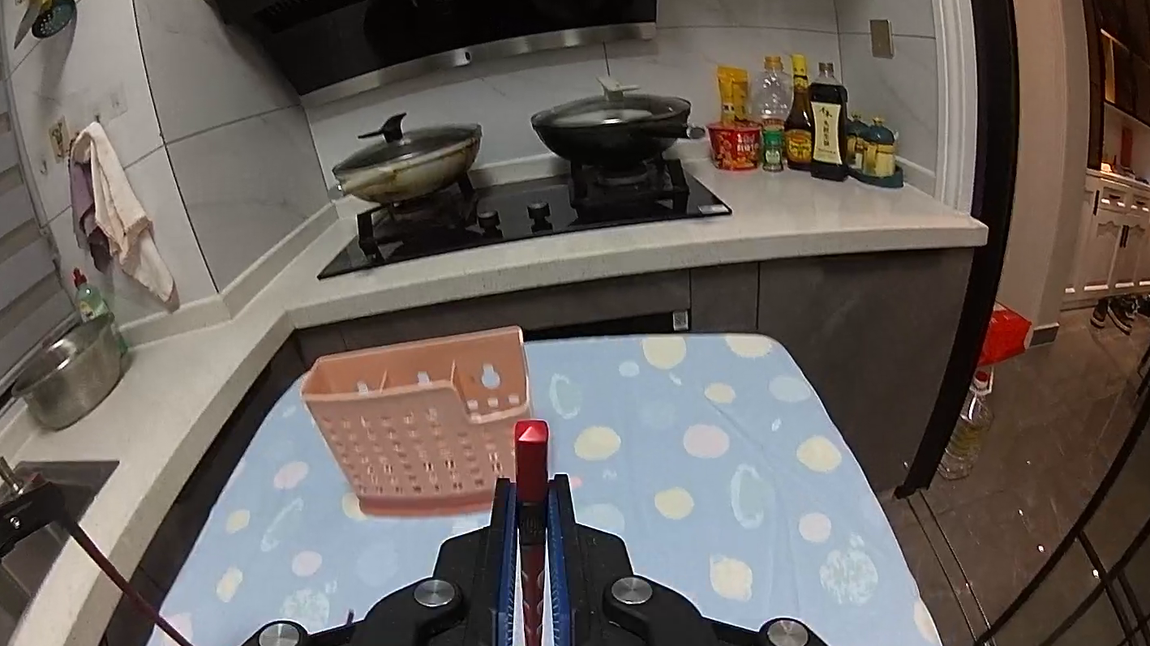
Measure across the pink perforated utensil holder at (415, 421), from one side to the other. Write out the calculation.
Real size ≈ 15.9 cm
Edges: (408, 343), (434, 515)
Size in the image = √((434 - 408)² + (515 - 343)²) = 174 px
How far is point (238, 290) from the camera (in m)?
0.832
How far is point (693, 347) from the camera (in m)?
0.579
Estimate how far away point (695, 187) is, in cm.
91.7
